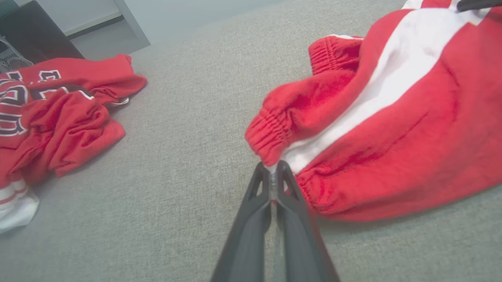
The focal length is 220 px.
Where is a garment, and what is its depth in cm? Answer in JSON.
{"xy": [414, 115], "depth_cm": 11.5}
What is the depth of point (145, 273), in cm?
13.8
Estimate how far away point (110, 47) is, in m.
1.813
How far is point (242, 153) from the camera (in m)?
0.169
